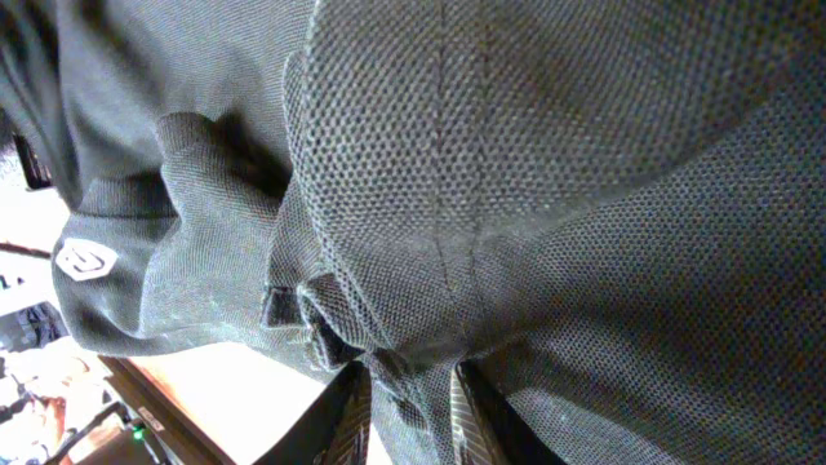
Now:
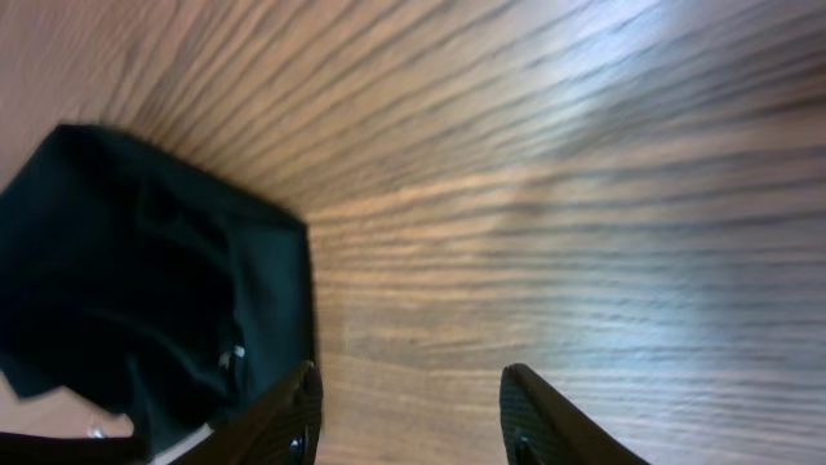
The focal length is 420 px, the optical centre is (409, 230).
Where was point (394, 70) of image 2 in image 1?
out of view
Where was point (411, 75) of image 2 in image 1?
out of view
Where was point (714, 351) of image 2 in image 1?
out of view
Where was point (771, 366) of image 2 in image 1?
out of view
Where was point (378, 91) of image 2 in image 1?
out of view
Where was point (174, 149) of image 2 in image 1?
out of view
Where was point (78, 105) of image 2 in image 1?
out of view
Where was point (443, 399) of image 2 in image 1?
out of view
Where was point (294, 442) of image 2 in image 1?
on the gripper
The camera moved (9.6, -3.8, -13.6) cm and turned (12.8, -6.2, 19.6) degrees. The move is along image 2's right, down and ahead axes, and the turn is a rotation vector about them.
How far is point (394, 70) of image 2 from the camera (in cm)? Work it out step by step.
In image 1: out of view, so can't triangulate
Estimated depth ≈ 15.2 cm
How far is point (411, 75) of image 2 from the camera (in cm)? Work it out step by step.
In image 1: out of view, so can't triangulate
Estimated depth ≈ 14.9 cm
